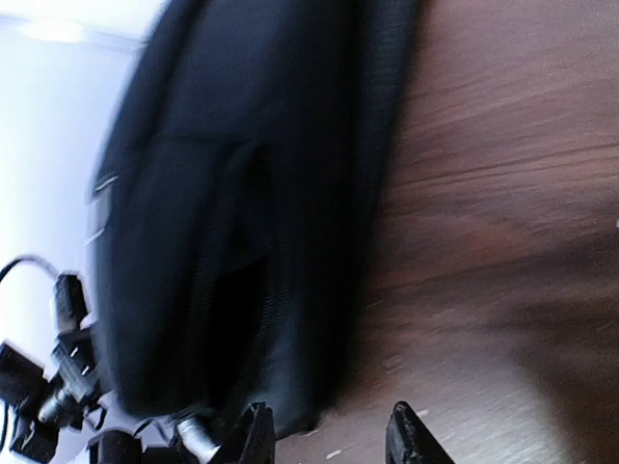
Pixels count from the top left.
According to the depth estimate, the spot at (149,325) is 4.7 inches from the camera.
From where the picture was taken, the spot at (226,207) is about 5.2 inches away.
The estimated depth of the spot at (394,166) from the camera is 6.8 inches.
